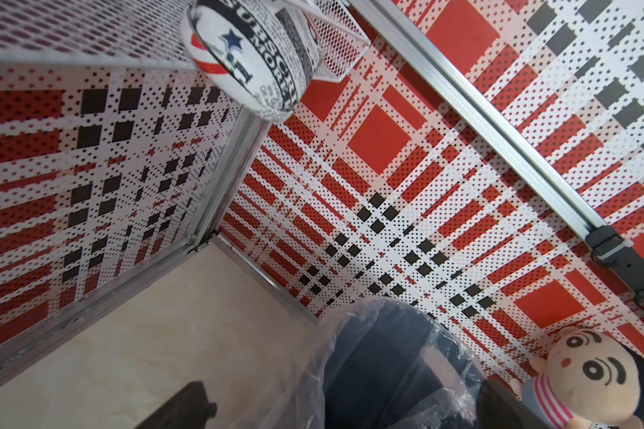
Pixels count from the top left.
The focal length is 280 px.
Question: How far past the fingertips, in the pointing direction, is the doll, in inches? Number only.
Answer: 7.2

